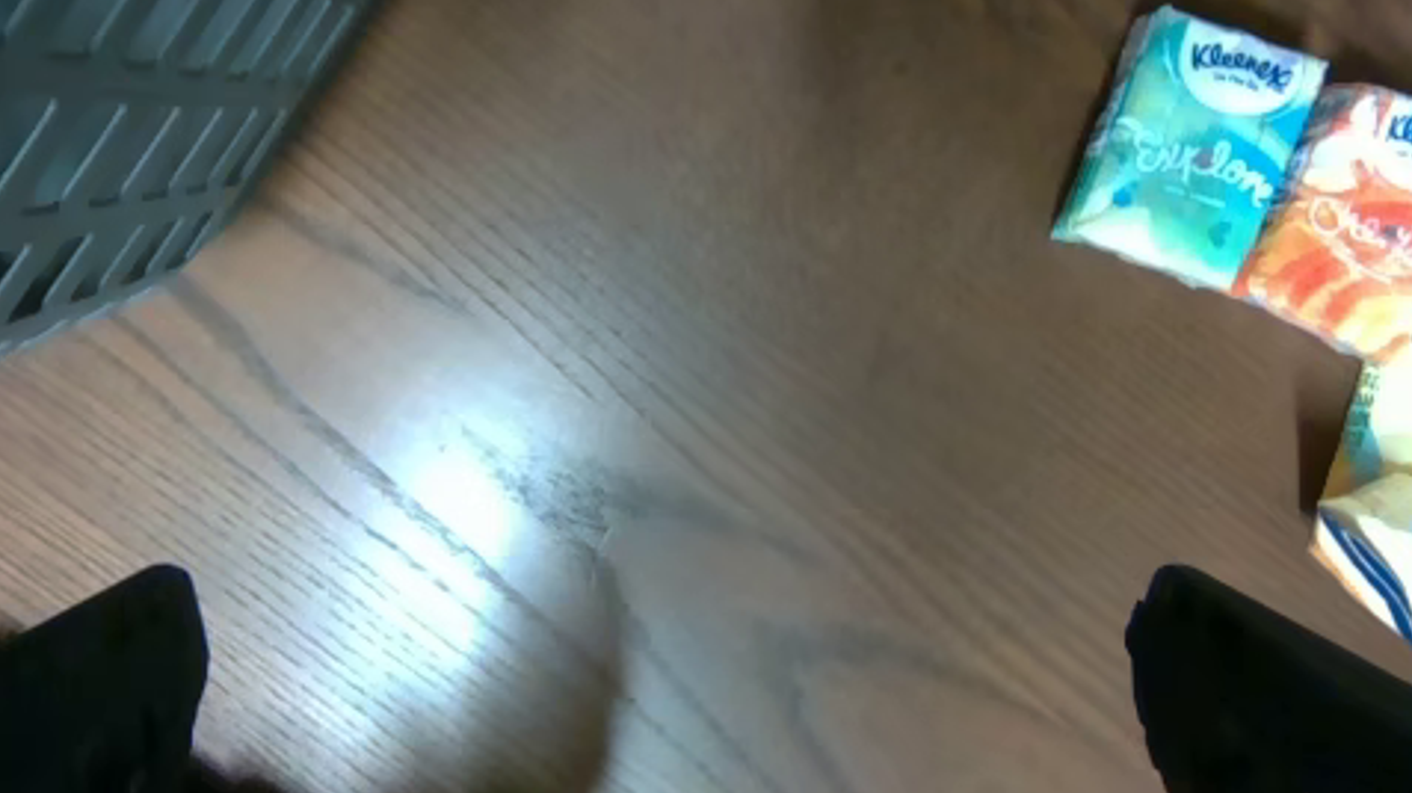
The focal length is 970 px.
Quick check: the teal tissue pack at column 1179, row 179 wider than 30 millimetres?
yes

